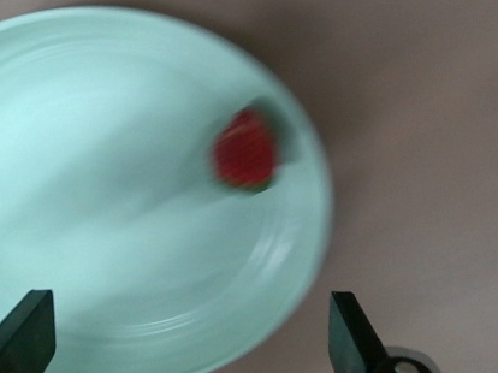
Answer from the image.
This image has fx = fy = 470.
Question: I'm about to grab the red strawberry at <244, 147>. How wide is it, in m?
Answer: I'd put it at 0.027 m.

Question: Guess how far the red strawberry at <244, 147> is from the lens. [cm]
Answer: The depth is 19.9 cm.

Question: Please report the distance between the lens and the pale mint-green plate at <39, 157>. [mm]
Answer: About 214 mm from the camera.

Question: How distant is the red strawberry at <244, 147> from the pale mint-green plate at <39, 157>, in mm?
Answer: Close to 95 mm.

